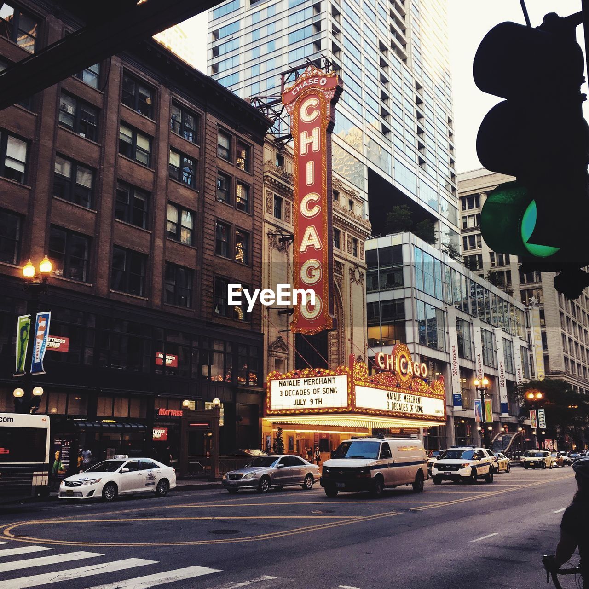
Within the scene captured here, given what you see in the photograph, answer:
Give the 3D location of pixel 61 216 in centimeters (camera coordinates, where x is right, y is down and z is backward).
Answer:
(-1211, -406, -3209)

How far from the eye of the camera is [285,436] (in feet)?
148

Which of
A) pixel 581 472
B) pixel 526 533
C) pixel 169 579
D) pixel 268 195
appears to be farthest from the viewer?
pixel 268 195

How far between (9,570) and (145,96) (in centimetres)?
3350

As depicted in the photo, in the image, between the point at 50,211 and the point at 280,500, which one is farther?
the point at 50,211

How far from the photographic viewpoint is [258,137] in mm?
47250

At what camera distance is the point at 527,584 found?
966cm

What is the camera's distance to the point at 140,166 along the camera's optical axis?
37.2 metres

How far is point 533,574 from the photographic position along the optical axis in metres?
10.3

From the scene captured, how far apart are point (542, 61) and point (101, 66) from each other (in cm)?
3729

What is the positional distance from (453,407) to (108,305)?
43.7 metres

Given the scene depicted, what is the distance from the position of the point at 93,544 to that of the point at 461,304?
6600 centimetres

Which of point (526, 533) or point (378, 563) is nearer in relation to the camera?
point (378, 563)

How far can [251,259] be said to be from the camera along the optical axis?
4459 cm

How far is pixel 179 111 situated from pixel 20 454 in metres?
26.6

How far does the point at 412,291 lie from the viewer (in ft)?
207

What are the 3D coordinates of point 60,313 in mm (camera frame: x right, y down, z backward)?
(-11803, 940, -31094)

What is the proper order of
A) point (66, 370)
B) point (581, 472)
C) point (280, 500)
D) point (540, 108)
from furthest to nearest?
point (66, 370), point (280, 500), point (581, 472), point (540, 108)

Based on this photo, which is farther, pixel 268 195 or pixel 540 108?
pixel 268 195

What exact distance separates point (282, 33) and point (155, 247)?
5071 centimetres

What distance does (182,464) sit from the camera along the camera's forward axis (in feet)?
112

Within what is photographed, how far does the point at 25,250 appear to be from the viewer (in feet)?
98.2

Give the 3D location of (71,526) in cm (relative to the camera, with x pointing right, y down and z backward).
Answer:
(-565, 586, -1559)
